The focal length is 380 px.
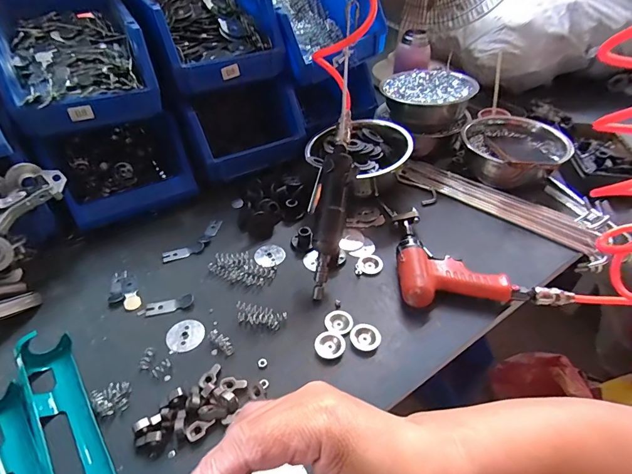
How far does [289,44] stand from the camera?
66.9cm

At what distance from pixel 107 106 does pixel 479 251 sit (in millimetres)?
615

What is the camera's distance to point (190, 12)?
2.361 ft

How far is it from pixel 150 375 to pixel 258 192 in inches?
13.26

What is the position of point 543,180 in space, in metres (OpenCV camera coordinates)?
(0.425, -0.106, 0.710)

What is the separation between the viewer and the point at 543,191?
27.84 inches

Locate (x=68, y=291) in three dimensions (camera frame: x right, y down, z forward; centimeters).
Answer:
(-34.9, 7.6, 53.5)

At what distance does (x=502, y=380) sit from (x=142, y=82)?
3.444 feet

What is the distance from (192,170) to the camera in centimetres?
66.7

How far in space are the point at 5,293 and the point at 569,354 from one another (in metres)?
1.30

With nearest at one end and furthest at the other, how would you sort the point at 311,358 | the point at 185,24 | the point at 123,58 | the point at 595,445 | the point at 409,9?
1. the point at 595,445
2. the point at 311,358
3. the point at 123,58
4. the point at 185,24
5. the point at 409,9

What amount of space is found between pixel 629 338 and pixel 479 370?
39.7cm

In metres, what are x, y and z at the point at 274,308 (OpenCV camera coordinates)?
(-0.056, 0.096, 0.513)

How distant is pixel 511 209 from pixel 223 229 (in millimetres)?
490

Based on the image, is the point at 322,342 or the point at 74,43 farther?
the point at 74,43

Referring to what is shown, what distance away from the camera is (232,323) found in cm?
49.2

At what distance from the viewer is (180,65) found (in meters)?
0.60

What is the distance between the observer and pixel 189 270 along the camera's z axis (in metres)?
0.56

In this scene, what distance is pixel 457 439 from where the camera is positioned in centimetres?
19.7

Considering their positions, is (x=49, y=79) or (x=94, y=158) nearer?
(x=49, y=79)

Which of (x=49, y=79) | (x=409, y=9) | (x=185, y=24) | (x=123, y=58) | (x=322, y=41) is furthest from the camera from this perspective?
(x=409, y=9)

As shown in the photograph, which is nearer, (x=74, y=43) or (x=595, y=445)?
(x=595, y=445)

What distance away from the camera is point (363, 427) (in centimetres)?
17.0
